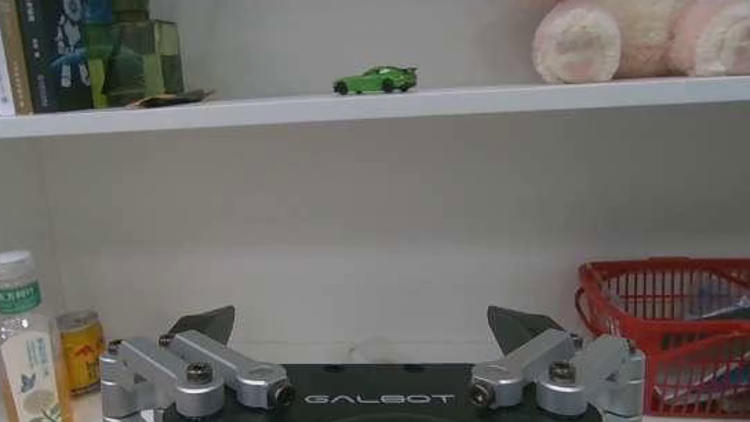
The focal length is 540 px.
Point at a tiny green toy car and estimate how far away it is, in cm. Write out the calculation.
Pixel: (375, 82)
Edge pixels: (332, 82), (416, 78)
Span in pixels = √((416 - 332)² + (82 - 78)²) = 84 px
Actual span ≈ 8.2 cm
Distance = focal length · actual span / span in pixels = 540 · 8.2 / 84 = 52.7 cm
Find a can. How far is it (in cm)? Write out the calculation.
Pixel: (79, 350)
Edge pixels: (76, 312), (92, 391)
Span in pixels = √((92 - 76)² + (391 - 312)²) = 81 px
Actual span ≈ 9.8 cm
Distance = focal length · actual span / span in pixels = 540 · 9.8 / 81 = 65.3 cm
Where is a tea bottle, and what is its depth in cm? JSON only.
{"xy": [26, 350], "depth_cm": 55.4}
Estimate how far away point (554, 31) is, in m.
0.460
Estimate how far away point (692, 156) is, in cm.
65.3
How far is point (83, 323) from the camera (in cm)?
65.9
